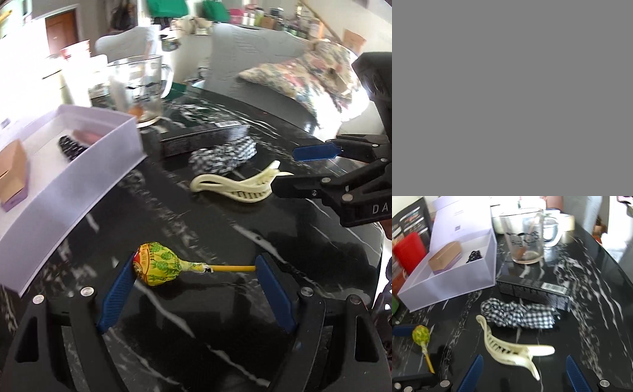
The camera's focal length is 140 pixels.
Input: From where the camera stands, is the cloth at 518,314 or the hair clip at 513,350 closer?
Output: the hair clip
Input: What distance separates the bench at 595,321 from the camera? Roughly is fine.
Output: 16 cm
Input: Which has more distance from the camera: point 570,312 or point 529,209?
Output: point 529,209
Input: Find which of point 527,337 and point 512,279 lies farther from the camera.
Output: point 512,279
